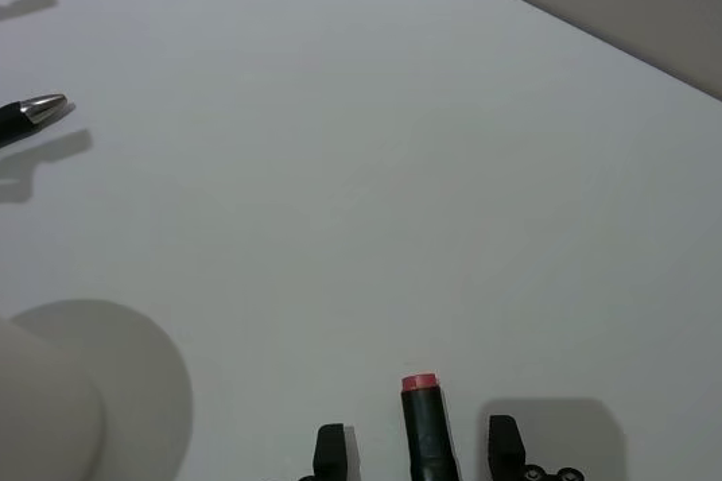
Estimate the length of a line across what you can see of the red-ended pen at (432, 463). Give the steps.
Physical span ~ 1.5 cm
Endpoints: (410, 466), (456, 460)
Span in the image = sqrt((456 - 410)**2 + (466 - 460)**2) = 46 px
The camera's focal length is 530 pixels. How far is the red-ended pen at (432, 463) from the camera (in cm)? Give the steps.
Distance from the camera = focal length * physical span / span in the image = 530 * 1.5 / 46 = 17.3 cm
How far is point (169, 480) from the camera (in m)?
0.18
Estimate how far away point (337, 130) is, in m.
0.24
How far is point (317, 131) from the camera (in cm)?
23.8
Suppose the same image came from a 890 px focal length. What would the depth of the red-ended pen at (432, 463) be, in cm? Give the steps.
Distance from the camera = focal length * physical span / span in the image = 890 * 1.5 / 46 = 29.0 cm
